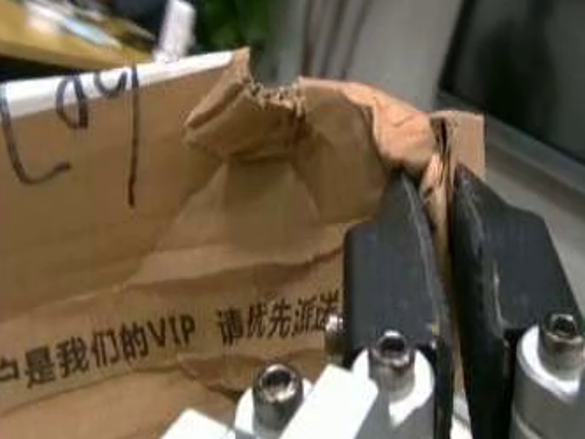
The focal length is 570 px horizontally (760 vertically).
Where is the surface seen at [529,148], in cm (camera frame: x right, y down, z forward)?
(98.7, -22.1, 225.6)

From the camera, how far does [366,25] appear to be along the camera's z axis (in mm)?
2802

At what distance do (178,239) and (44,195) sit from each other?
0.118ft

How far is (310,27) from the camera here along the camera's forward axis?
2719mm

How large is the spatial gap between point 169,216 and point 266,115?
3.6 cm

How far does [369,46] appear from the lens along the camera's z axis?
2.80 m

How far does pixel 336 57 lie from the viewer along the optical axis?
285.2 centimetres

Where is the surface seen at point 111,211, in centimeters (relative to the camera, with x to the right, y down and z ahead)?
(-4.9, -0.2, 16.5)

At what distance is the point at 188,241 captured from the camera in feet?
0.55

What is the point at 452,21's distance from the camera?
2.53 m

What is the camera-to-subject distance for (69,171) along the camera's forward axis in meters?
0.16

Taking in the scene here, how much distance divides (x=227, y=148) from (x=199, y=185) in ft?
0.04

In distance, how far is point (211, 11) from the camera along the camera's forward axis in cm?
276.4

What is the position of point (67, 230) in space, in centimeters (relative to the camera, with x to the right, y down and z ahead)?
(-6.1, 0.2, 16.6)

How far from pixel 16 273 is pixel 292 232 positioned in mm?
78

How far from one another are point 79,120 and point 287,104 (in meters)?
0.06

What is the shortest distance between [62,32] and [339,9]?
1397 mm

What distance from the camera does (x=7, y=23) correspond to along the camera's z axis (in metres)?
1.54
